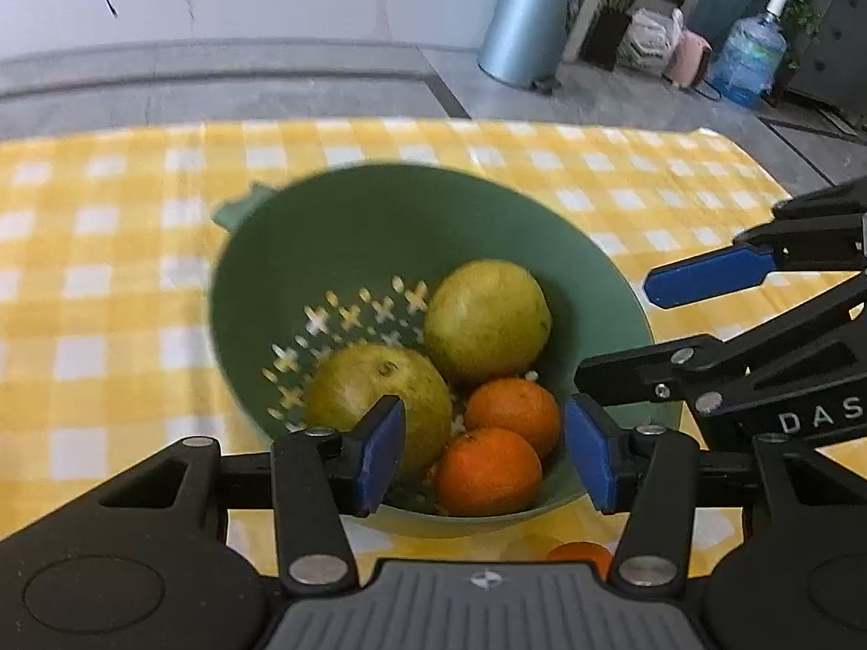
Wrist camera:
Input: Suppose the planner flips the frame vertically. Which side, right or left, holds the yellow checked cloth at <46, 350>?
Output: left
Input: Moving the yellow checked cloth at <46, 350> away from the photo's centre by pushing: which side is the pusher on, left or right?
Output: right
